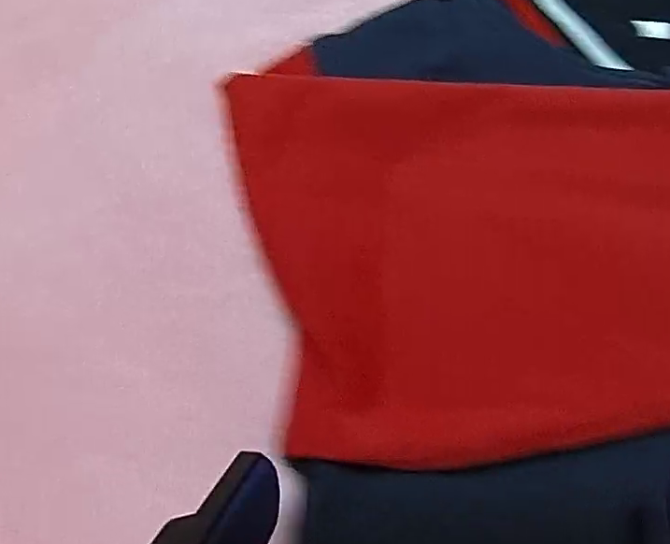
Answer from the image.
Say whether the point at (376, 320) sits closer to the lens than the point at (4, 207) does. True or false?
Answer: True.
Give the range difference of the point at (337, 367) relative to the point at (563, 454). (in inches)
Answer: Roughly 1.1 inches.
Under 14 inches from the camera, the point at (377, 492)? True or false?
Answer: True.
